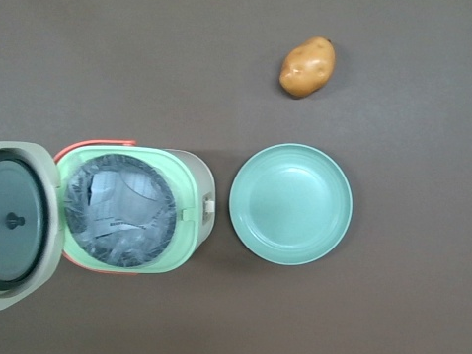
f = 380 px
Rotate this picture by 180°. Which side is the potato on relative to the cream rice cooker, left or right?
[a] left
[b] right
a
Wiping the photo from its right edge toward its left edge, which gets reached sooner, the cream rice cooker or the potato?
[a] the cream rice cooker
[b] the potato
b
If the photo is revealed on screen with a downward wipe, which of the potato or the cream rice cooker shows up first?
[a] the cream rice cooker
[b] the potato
b
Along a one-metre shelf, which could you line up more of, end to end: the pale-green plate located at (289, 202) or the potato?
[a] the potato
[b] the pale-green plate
a
